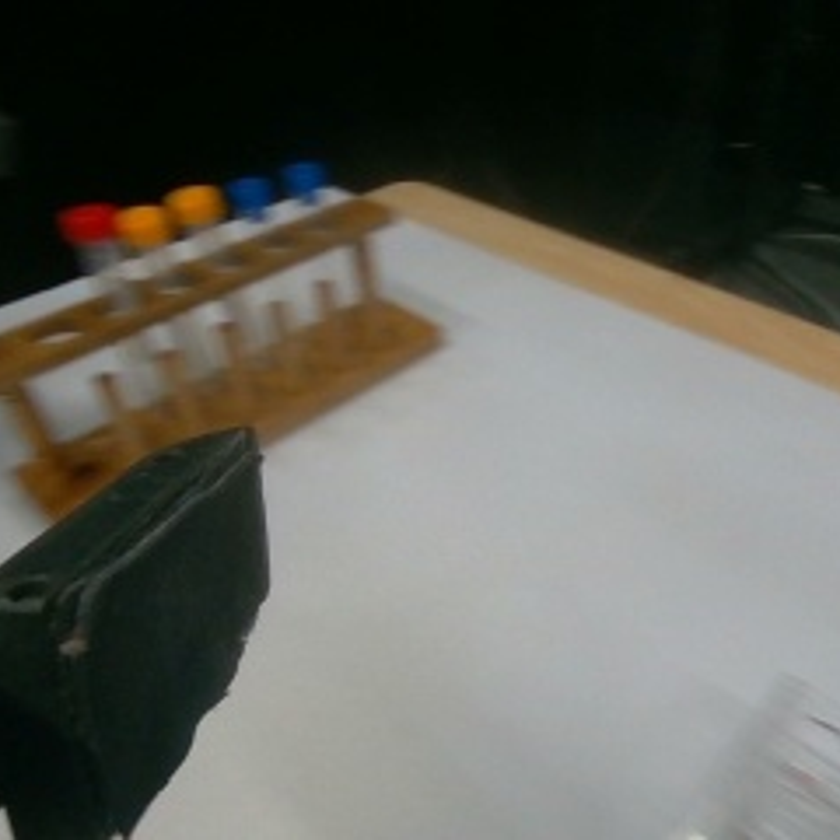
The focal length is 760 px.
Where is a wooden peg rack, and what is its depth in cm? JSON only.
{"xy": [295, 365], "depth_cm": 42.3}
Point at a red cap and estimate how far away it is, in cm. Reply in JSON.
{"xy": [85, 222], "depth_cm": 33.8}
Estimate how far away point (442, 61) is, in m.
1.549
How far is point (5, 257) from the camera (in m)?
0.915
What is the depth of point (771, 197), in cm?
185.3
